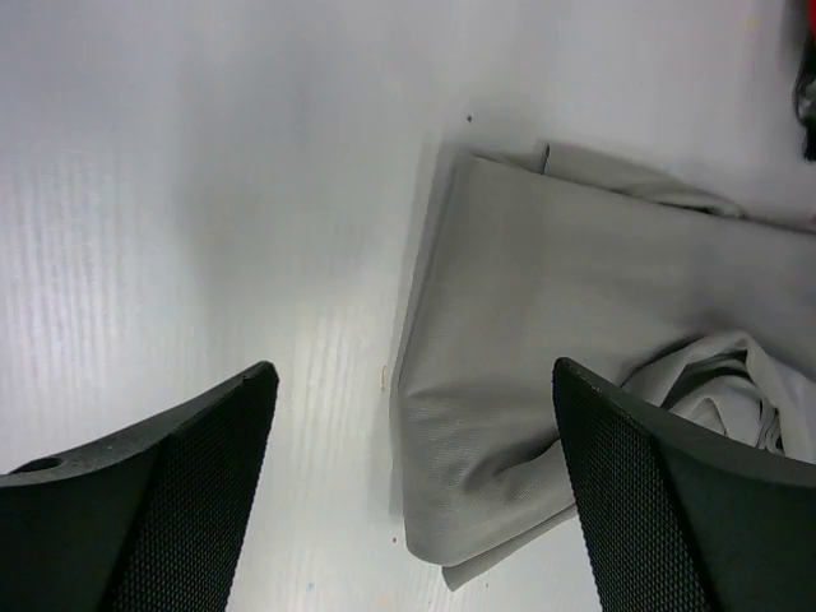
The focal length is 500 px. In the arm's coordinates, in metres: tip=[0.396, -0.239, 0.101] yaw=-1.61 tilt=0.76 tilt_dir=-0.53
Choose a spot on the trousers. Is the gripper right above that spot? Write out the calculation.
Trousers: pixel (536, 320)
Going straight down, the gripper lands at: (336, 311)
Error right in the picture ≈ 0.104 m
Error up in the picture ≈ -0.014 m
Picture right, in the arm's axes = (cos(yaw), sin(yaw)) = (cos(-1.61), sin(-1.61)) = (-0.039, -0.999)
Picture up, in the arm's axes = (-sin(yaw), cos(yaw)) = (0.999, -0.039)
Move = error right × picture right + error up × picture up = 0.104 × (-0.039, -0.999) + (-0.014) × (0.999, -0.039) = (-0.018, -0.103) m
Target = tip + move = (0.396, -0.239) + (-0.018, -0.103) = (0.378, -0.342) m
Length of the move = √((-0.018)² + (-0.103)²) = 0.105 m
Lined up (within 0.02 m)? 0.105 ≥ 0.02, so no
